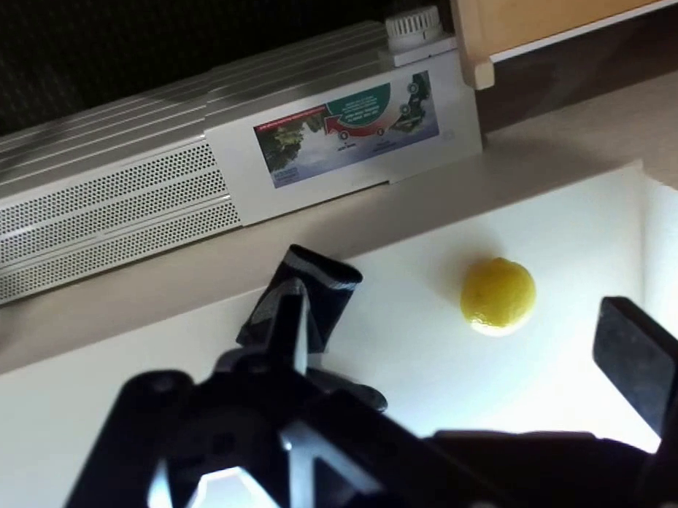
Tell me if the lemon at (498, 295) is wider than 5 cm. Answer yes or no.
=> Yes
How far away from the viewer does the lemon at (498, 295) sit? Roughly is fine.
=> Approximately 47 cm
